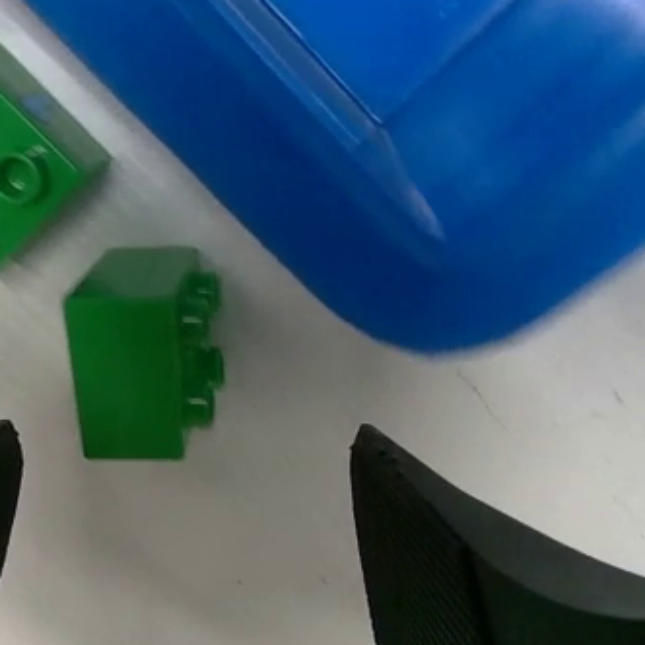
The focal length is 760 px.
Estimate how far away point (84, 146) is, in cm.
14.1
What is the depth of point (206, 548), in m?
0.18
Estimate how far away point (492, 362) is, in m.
0.16
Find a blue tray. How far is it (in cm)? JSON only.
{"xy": [457, 92], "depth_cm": 12.1}
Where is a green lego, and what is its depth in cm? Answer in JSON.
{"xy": [146, 366], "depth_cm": 13.2}
